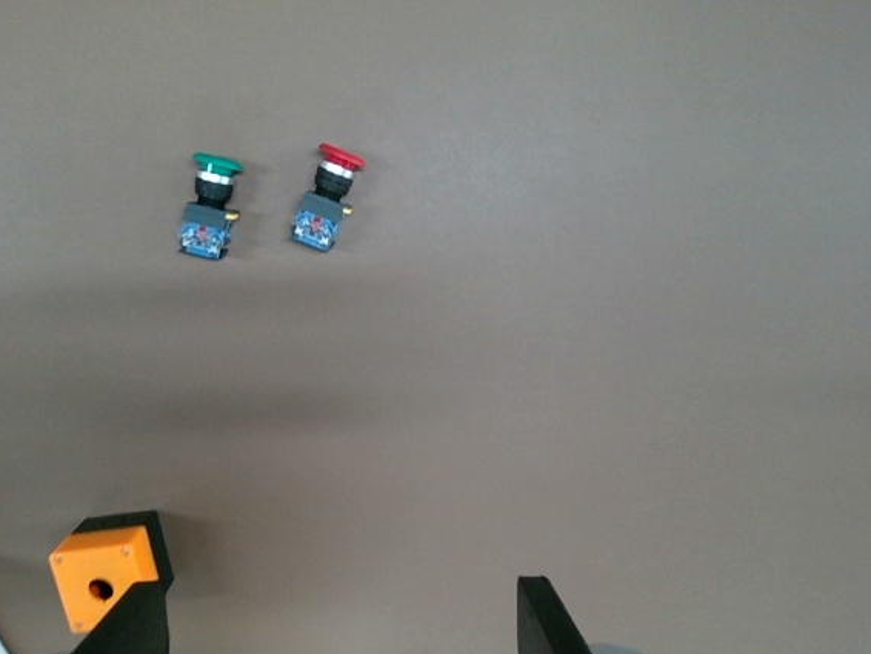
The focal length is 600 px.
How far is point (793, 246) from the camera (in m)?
0.504
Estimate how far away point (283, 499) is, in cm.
55.7
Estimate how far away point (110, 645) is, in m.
0.120
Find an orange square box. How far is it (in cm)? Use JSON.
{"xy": [96, 565], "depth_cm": 50.2}
